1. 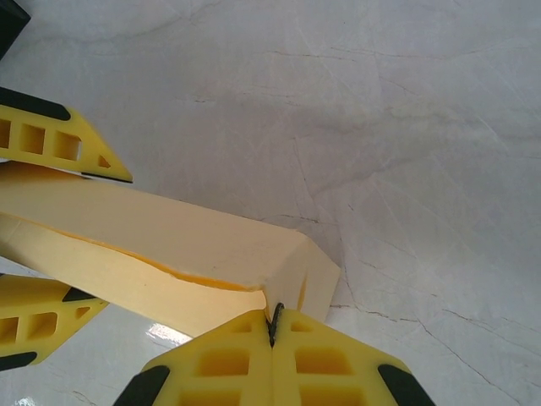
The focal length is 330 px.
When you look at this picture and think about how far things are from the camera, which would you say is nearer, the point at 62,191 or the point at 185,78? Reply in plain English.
The point at 62,191 is closer.

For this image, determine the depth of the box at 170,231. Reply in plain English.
Around 11.1cm.

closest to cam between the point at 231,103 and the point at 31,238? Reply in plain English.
It looks like the point at 31,238 is nearer.

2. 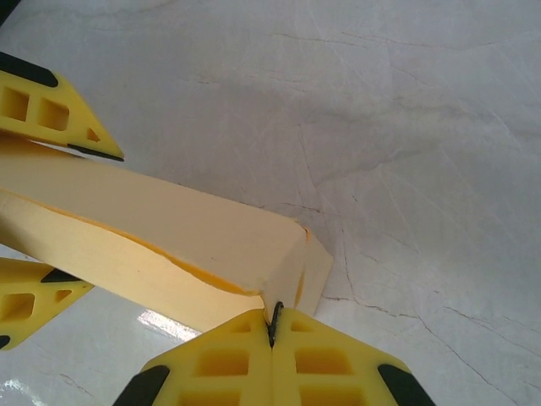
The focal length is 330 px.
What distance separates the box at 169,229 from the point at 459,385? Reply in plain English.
Roughly 17.7cm in a straight line.

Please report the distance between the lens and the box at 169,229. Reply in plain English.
That's 9.8cm.

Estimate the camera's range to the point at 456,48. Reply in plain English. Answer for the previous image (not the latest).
20.3cm.

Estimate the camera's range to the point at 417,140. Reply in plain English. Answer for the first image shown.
I'd say 20.3cm.

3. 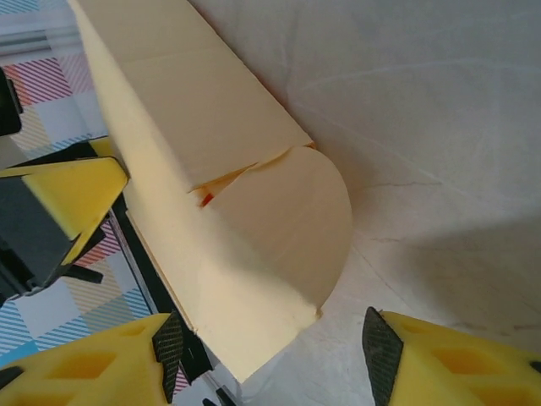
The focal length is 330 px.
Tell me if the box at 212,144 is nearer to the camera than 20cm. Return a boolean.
true

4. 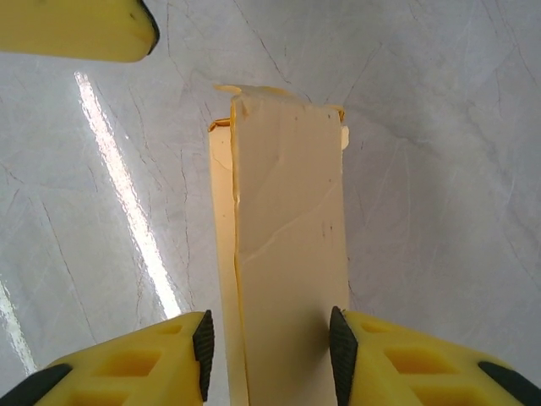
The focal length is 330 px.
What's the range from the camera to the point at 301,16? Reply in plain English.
I'd estimate 19.5cm.

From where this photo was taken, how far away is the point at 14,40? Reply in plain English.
It's roughly 6.3cm from the lens.

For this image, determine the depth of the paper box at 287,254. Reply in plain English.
The paper box at 287,254 sits about 8.3cm away.

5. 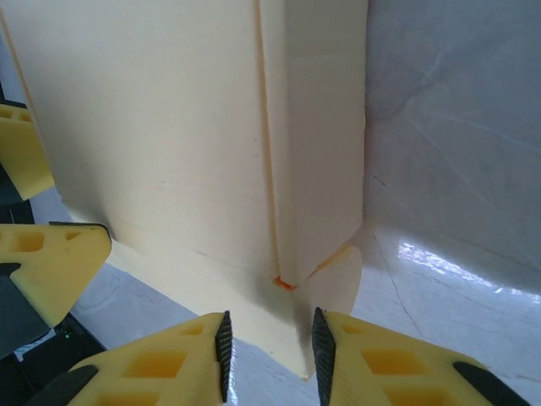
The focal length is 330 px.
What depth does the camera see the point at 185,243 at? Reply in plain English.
The camera is 10.7cm from the point at 185,243.

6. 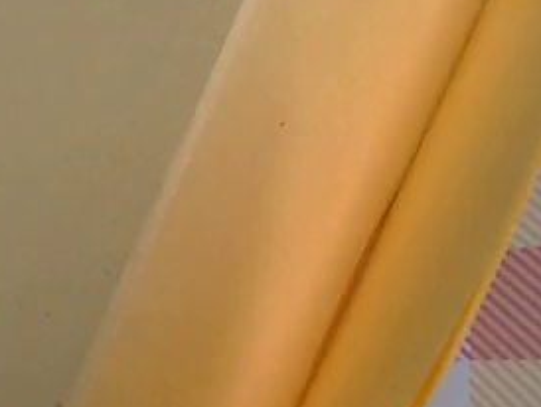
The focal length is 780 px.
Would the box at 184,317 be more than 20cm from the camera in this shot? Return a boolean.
false

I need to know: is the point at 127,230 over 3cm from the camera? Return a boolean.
true

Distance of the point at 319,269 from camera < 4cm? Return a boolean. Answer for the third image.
false

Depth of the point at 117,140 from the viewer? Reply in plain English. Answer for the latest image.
I'd estimate 8.5cm.

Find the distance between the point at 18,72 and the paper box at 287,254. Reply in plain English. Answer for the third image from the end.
Looks like 22.5cm.

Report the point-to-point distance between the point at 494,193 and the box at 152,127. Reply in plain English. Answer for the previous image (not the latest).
I get 9.4cm.

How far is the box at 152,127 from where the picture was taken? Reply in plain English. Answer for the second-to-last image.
About 9.4cm from the camera.

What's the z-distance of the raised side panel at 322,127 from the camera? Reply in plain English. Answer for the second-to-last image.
I'd estimate 7.8cm.

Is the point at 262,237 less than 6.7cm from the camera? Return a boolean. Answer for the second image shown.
false

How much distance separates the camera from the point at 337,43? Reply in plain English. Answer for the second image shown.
Looks like 21.8cm.

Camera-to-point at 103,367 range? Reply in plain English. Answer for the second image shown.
It's roughly 23.4cm from the lens.

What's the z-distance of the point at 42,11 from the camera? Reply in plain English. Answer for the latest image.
10.0cm, roughly.

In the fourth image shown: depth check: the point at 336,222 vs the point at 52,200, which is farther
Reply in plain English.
I think the point at 52,200.

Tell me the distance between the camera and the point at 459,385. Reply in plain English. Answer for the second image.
Roughly 17.6cm.

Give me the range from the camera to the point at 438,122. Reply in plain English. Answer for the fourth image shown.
Looks like 19.4cm.

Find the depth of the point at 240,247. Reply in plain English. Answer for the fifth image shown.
The point at 240,247 sits about 8.9cm away.

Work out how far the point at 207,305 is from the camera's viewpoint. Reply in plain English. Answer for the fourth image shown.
About 21.0cm.

